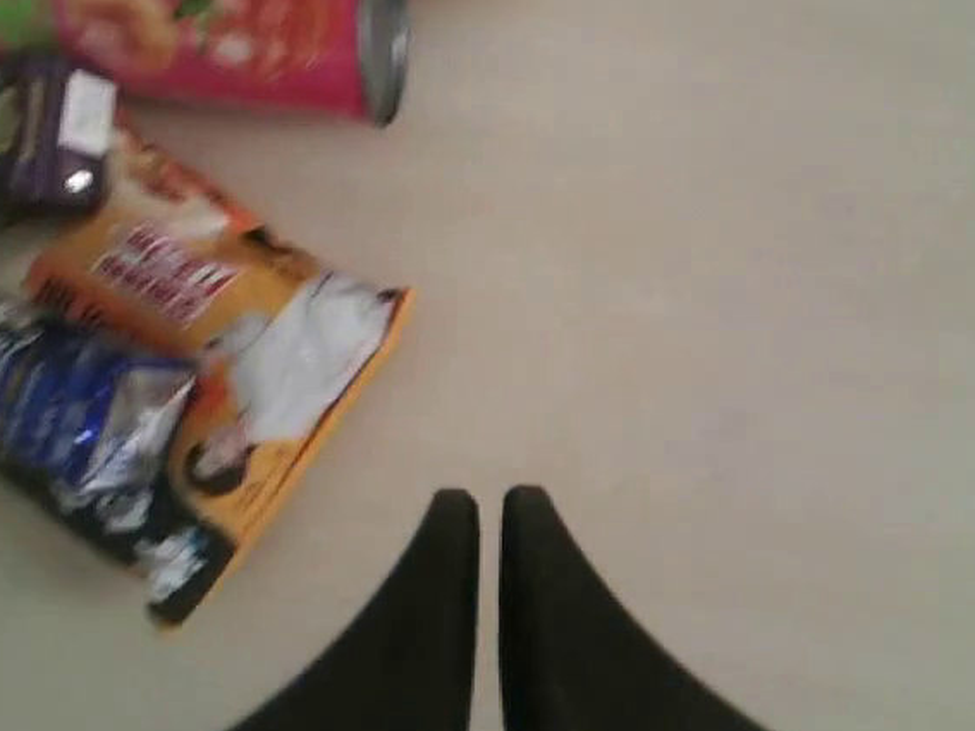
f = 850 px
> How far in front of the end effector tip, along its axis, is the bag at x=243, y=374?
16.5 cm
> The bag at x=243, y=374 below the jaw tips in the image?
No
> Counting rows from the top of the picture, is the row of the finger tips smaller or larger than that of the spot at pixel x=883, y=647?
Smaller
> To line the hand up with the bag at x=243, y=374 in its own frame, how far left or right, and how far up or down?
Left by 8.4 cm; down by 4.6 cm
